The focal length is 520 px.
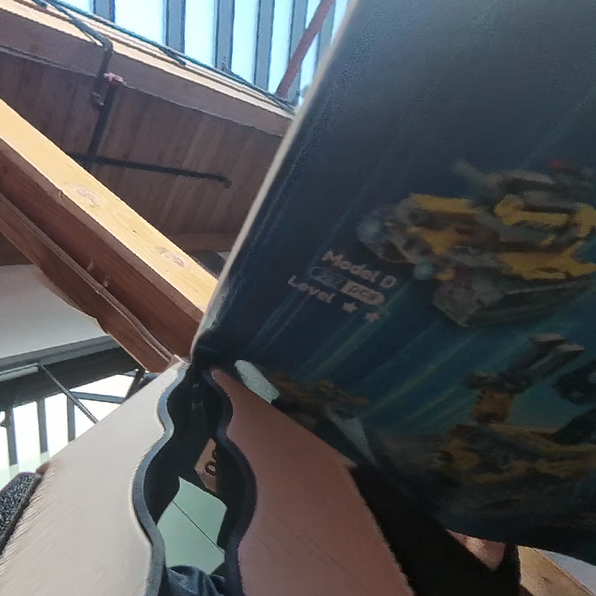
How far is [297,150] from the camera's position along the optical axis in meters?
0.081

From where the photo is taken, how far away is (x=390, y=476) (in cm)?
14.7

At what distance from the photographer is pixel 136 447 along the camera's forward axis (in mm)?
94

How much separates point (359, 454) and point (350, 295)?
0.196 feet

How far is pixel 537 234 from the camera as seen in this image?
0.295 ft

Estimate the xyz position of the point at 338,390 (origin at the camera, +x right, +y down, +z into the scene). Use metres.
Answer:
(0.009, 0.023, 0.124)

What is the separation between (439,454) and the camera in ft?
0.450

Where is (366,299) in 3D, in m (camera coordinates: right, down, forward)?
(0.012, 0.002, 0.102)

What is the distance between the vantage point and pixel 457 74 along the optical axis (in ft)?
0.240

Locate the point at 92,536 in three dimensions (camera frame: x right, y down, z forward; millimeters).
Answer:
(-32, 37, 71)

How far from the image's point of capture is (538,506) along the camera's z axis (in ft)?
0.502

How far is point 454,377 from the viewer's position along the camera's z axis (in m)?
0.116

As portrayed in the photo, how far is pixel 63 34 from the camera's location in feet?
9.132
